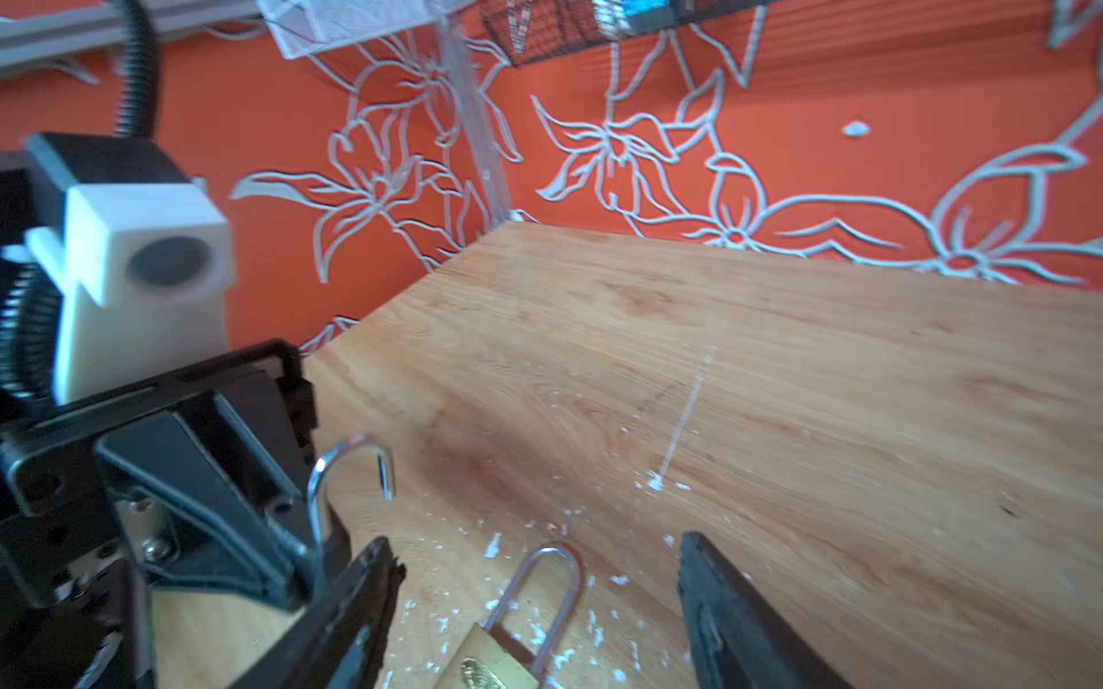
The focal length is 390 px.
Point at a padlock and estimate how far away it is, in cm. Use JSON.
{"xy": [484, 666], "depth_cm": 24.0}
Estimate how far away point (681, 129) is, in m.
0.542
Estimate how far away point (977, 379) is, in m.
0.313
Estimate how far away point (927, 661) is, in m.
0.205
